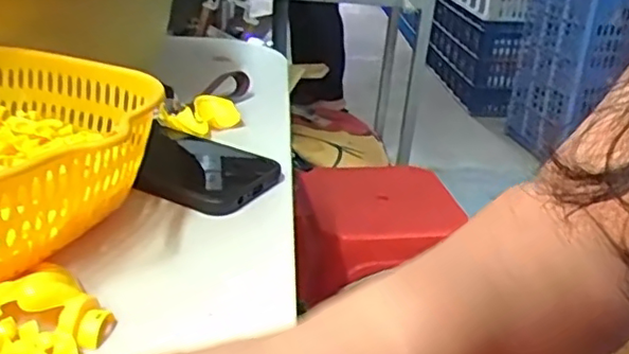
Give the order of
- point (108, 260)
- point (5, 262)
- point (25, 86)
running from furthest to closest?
point (25, 86) > point (108, 260) > point (5, 262)

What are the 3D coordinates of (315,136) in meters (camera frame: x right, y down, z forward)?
(0.001, -0.109, 1.748)

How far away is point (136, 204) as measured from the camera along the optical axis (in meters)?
0.427

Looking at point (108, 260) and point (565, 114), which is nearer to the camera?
point (108, 260)

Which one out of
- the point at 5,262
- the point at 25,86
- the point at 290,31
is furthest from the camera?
the point at 290,31

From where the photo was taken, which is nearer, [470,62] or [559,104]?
[559,104]

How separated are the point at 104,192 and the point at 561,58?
6.791ft

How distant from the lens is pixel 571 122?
225.2cm

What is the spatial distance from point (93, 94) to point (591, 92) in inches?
83.42

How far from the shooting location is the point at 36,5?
1.520ft

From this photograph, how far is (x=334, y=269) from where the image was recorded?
102.1cm

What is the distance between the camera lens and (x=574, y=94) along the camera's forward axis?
2.176 m

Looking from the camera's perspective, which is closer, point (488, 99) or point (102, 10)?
point (102, 10)

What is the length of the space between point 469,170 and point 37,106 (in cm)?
193.3

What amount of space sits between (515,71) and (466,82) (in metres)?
0.213

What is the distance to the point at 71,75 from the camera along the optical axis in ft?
1.468

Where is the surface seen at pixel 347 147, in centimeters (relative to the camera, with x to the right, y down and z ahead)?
(9.2, -8.1, 180.2)

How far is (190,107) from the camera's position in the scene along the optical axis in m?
0.559

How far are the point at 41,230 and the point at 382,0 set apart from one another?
1.423m

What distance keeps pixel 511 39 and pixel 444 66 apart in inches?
12.99

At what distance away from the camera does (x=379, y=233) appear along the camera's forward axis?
1059mm

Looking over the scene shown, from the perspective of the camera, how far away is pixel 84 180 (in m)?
0.345

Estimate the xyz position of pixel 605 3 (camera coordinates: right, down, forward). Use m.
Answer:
(1.003, -0.597, 2.245)
